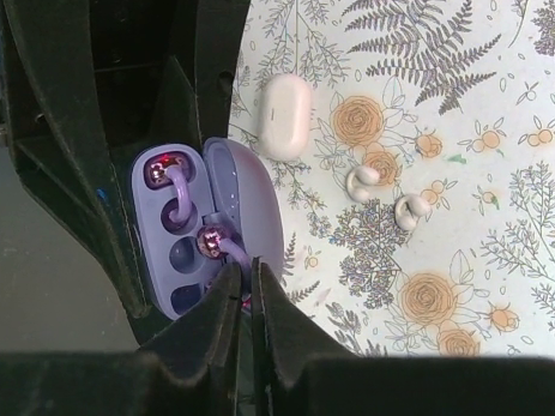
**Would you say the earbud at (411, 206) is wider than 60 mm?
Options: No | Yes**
No

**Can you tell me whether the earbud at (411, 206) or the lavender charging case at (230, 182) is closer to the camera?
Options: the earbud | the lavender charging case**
the lavender charging case

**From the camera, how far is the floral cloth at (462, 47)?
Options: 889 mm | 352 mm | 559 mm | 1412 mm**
352 mm

